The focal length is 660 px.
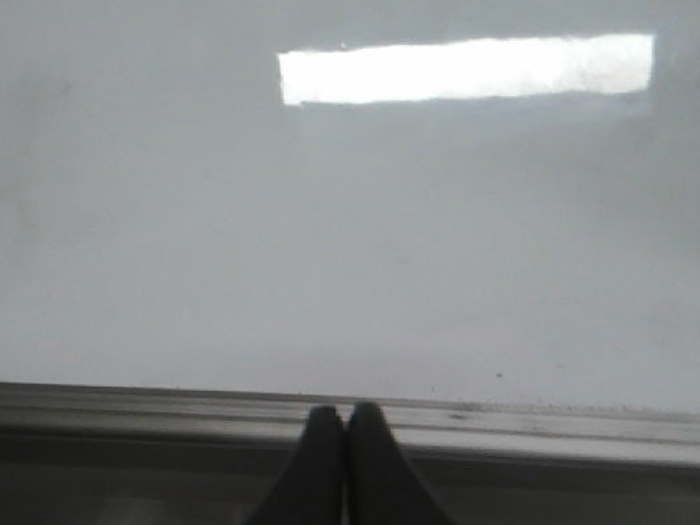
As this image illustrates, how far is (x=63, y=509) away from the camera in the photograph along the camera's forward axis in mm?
350

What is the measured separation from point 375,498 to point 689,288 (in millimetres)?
217

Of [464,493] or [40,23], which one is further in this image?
[40,23]

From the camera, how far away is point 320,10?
298 millimetres

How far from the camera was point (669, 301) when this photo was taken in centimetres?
25.7

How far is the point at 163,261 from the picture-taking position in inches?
10.99

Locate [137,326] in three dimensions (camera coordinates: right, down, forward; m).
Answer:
(-0.087, 0.026, 0.274)

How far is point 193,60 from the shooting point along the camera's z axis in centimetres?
29.9

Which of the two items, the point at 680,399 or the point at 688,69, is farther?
the point at 688,69

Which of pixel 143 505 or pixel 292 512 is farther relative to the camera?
pixel 143 505

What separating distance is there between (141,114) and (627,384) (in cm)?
23.0

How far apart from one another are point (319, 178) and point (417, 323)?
2.91 inches

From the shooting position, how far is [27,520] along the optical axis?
35.7cm

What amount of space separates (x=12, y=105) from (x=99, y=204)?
64 mm

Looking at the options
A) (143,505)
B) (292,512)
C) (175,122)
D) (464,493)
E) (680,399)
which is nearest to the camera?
(292,512)

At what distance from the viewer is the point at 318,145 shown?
0.28 metres

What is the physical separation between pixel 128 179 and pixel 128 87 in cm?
4.3

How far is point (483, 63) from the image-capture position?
286mm

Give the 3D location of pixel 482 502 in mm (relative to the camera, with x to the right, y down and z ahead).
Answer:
(56, 102, 283)

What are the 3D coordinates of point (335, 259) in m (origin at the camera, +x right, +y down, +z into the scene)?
(-0.006, -0.001, 0.273)

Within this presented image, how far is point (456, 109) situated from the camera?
0.28 metres

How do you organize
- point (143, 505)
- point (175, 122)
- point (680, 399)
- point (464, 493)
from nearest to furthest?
point (680, 399) < point (464, 493) < point (175, 122) < point (143, 505)

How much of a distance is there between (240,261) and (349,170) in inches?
2.34
